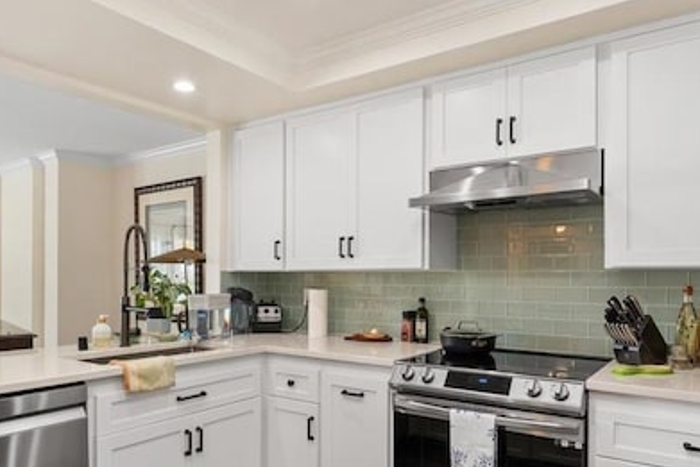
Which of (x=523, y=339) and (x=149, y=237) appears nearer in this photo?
(x=523, y=339)

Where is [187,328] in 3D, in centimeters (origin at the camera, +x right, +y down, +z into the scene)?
(-96, 57, 322)

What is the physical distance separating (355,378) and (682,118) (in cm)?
174

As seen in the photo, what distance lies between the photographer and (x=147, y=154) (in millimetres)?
5680

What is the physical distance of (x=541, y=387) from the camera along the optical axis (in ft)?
6.50

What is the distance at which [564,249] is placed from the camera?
8.72 feet

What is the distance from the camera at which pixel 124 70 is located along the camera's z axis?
8.99ft

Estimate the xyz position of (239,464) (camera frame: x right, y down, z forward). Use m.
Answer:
(-0.56, 1.17, 2.68)

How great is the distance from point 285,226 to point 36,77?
144cm

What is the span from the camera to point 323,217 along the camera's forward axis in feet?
10.4

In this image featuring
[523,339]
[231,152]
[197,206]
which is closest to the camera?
[523,339]

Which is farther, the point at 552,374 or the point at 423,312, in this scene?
the point at 423,312

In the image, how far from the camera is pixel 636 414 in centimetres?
182

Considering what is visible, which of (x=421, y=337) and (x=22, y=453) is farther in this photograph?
(x=421, y=337)

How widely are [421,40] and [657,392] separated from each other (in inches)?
70.9

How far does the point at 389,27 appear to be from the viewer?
2649mm

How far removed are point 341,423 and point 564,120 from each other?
5.62 feet

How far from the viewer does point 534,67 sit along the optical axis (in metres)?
2.49

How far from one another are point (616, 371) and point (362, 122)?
5.88 ft

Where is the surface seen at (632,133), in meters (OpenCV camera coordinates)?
(1.15, -0.40, 2.23)

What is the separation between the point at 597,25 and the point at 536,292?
123cm

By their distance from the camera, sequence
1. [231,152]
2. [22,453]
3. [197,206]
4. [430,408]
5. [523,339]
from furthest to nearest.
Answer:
[197,206] → [231,152] → [523,339] → [430,408] → [22,453]

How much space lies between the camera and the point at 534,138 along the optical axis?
2459 mm
